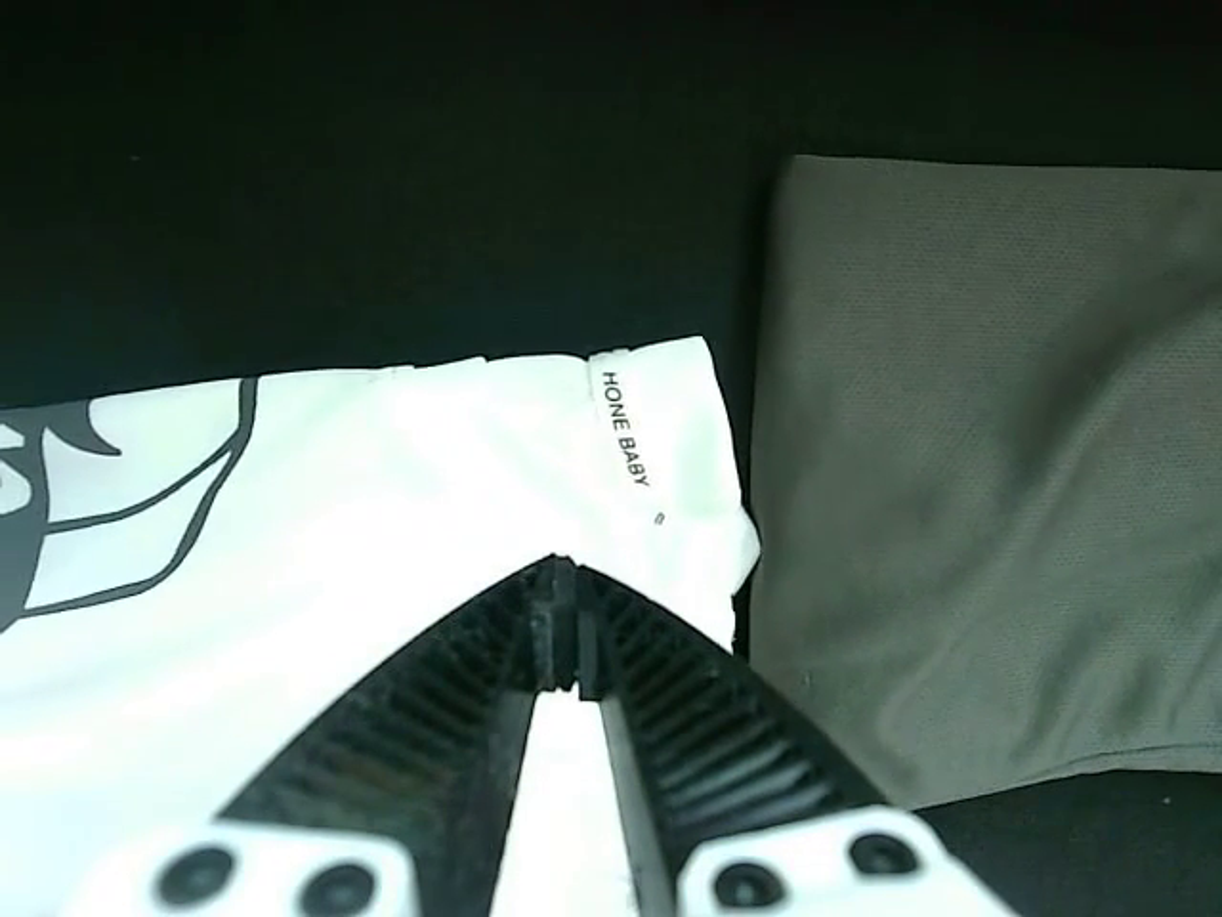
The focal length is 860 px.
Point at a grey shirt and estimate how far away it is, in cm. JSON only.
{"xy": [972, 480], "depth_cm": 19.2}
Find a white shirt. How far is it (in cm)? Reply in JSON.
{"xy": [382, 499], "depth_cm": 21.0}
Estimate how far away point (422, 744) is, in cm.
9.2
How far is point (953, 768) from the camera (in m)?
0.194
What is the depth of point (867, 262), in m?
0.199
